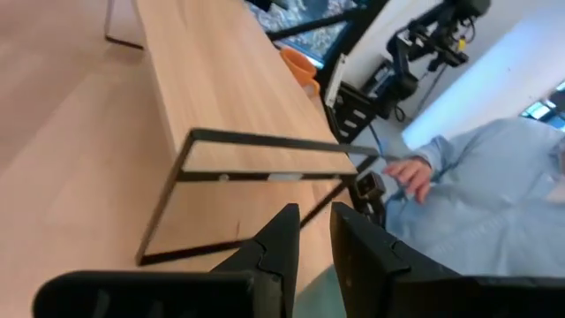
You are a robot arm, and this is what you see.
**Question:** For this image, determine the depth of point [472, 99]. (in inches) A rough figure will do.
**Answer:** Close to 92 inches.

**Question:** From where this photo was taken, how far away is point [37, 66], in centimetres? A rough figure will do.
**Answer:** 35 centimetres from the camera.

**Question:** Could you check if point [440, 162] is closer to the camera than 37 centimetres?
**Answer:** No.

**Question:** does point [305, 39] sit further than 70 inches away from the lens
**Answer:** No.

